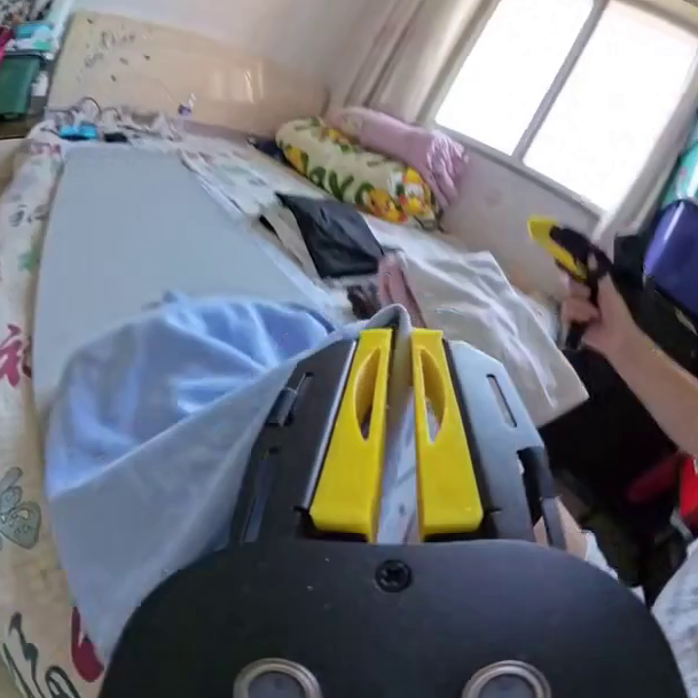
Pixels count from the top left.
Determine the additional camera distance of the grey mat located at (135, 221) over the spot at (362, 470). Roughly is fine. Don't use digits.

Four hundred ninety-eight millimetres

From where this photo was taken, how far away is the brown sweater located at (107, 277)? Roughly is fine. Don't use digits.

Not in view

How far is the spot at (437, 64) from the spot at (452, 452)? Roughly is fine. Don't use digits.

Two thousand four hundred eighty-seven millimetres

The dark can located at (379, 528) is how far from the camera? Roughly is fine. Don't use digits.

Not visible

